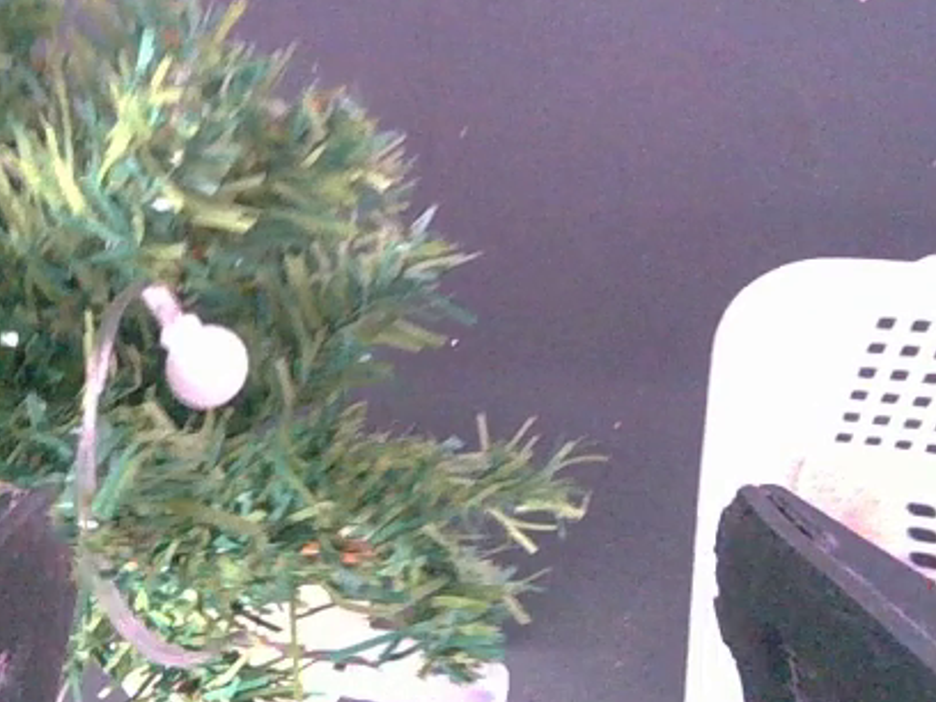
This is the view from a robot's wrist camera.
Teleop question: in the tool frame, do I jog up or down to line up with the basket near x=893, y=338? Down.
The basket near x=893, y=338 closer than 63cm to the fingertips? Yes.
